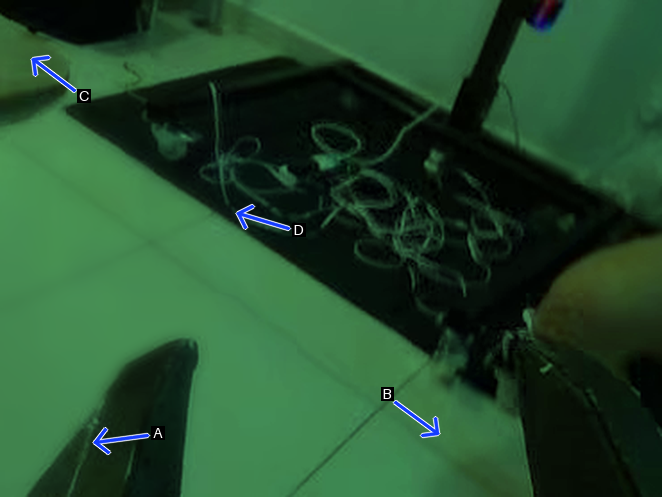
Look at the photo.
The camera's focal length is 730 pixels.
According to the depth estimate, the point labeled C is 0.329 meters from the camera.
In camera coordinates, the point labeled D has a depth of 1.425 meters.
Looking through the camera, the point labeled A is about 0.081 meters away.
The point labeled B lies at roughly 1.114 meters from the camera.
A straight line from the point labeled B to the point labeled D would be 0.581 meters long.
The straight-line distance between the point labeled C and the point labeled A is 0.292 meters.
